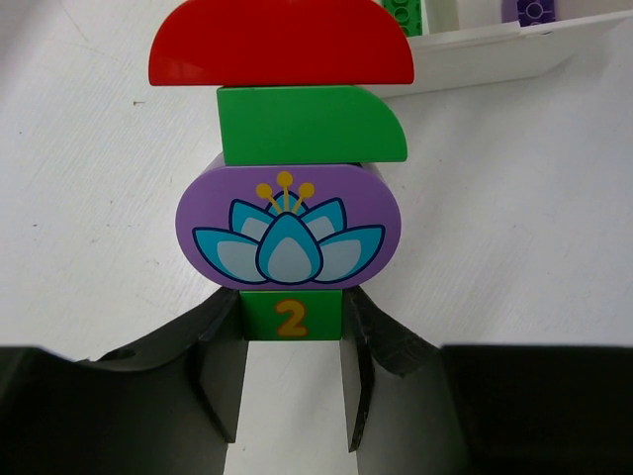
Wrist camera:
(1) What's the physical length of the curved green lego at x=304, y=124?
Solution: 0.045m
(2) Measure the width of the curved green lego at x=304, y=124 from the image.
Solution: 0.019m
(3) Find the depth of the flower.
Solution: 0.111m
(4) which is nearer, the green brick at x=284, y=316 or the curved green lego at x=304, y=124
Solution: The curved green lego
